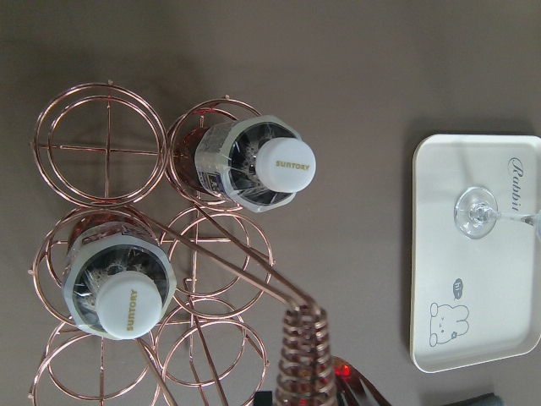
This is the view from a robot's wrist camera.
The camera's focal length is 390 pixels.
Operator: How far is the surface at x=145, y=379 from where the picture was taken (cm)? Leave out the unit.
Robot: 41.9
Operator: What is the depth value of the surface at x=293, y=84 (cm)? Leave out the unit.
Robot: 44.2
Operator: What depth does the camera see the surface at x=35, y=346 at (cm)? Leave out the unit.
Robot: 38.6
Operator: how about the surface at x=360, y=338, is it farther than 29 cm from the camera
Return a boolean.
Robot: True
